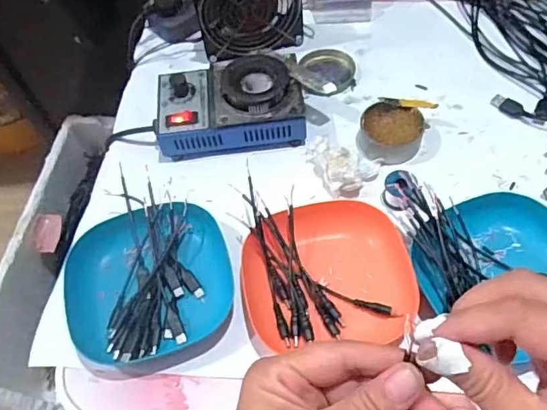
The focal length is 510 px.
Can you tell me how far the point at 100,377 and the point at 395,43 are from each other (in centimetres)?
48.0

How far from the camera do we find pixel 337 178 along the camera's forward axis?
0.486m

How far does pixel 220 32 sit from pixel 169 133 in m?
0.154

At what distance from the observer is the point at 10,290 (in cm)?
82.4

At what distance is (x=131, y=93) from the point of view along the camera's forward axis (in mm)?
606

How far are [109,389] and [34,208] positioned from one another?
1.879ft

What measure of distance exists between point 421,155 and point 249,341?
25.5 cm

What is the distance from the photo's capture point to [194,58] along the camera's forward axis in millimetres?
644

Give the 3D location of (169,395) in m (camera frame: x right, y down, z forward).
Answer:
(-0.084, 0.155, 0.417)

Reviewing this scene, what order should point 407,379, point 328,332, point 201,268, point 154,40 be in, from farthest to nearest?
point 154,40, point 201,268, point 328,332, point 407,379

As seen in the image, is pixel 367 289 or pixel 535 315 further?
pixel 367 289

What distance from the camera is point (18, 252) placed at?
855 millimetres

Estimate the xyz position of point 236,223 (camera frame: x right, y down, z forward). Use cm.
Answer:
(-3.6, 1.8, 49.7)

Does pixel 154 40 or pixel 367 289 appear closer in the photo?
pixel 367 289

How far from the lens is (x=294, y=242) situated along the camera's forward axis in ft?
1.537

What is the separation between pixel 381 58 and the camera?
0.603 metres

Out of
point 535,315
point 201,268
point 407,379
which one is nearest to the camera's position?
point 535,315

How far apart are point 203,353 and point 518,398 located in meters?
0.274

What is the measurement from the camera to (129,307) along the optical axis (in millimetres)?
440

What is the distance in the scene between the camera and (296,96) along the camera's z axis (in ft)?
1.739

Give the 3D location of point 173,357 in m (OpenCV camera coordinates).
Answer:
(-0.082, 0.125, 0.422)

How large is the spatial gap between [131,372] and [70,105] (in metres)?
0.730

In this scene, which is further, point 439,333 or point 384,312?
point 384,312
